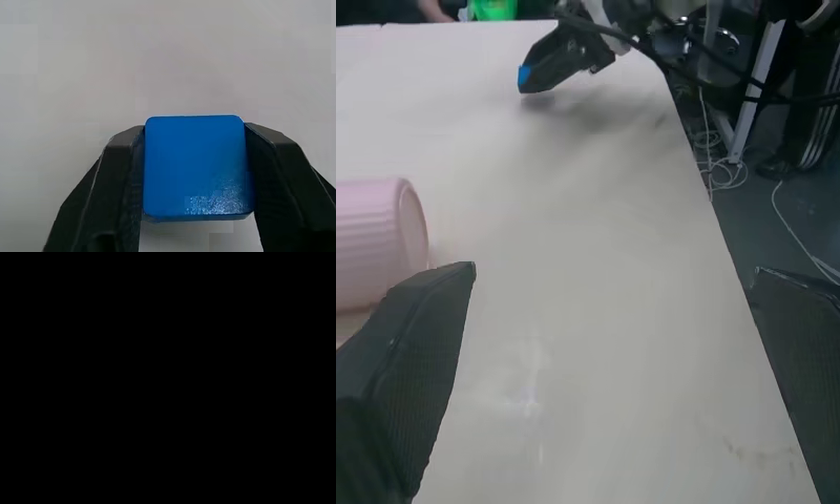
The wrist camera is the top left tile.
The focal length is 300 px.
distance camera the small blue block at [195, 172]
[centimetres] 9 cm.
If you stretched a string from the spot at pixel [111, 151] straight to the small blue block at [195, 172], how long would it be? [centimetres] 3 cm.
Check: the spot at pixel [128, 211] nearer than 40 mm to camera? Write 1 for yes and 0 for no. 0
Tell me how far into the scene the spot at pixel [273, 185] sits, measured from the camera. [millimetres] 69 mm.
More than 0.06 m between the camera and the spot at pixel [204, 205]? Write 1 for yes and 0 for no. 1
